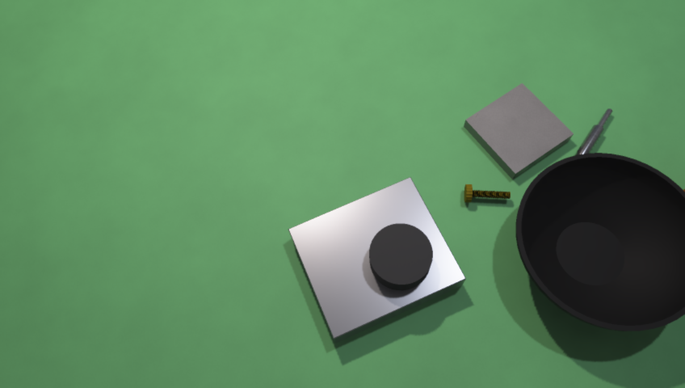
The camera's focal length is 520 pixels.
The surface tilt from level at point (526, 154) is 0 deg.
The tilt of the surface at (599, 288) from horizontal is 30 deg.
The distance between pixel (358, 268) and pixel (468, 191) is 8.8 centimeters.
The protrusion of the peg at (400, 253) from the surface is 1.5 centimeters.
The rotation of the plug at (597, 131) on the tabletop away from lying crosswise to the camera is 54 deg.
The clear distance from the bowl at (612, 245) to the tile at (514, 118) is 2.3 centimeters.
